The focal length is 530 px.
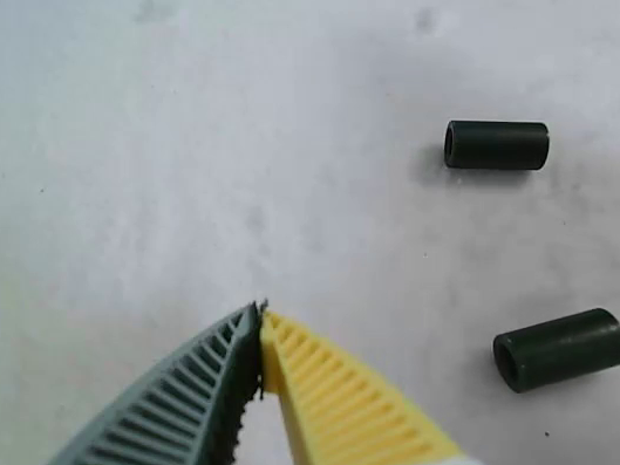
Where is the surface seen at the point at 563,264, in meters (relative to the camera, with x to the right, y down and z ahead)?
(0.095, 0.012, 0.202)

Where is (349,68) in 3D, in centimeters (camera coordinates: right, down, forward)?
(1.9, -7.9, 25.4)

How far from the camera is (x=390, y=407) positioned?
0.335 feet

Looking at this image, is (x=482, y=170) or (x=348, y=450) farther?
(x=482, y=170)

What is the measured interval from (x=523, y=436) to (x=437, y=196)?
9.1 cm

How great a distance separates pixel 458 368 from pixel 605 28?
0.18 metres

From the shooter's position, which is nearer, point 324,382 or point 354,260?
point 324,382

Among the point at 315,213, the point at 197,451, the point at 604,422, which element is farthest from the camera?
the point at 315,213

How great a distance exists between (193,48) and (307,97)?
0.07 m

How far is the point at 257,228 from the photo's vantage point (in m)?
0.22

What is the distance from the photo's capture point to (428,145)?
22.9 centimetres

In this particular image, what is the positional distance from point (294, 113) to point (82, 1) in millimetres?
154

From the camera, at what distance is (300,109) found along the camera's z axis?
24.5 cm

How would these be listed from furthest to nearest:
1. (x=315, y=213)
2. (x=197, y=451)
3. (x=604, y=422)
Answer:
(x=315, y=213) → (x=604, y=422) → (x=197, y=451)

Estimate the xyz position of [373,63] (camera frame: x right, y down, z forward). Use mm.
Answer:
(30, -81, 253)

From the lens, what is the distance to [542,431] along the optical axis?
17.5 cm

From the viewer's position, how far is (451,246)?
20.5 cm

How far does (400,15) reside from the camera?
0.27 m

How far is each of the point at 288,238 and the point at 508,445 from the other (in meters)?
0.10

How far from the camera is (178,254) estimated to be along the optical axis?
0.707 ft

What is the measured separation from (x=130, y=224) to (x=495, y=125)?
0.15 metres

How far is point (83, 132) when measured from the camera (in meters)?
0.25

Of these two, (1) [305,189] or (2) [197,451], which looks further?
(1) [305,189]
